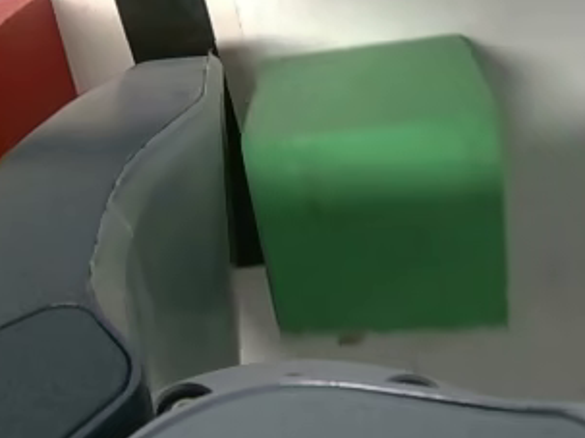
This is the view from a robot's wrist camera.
| distance from camera to the point at 354,66 | 142 millimeters |
| distance from camera to the point at 383,203 | 122 millimeters |
| distance from camera to the point at 342,107 | 126 millimeters |
| distance from camera to the point at 441,60 | 138 millimeters |
| distance from camera to the point at 566,184 | 165 millimeters |
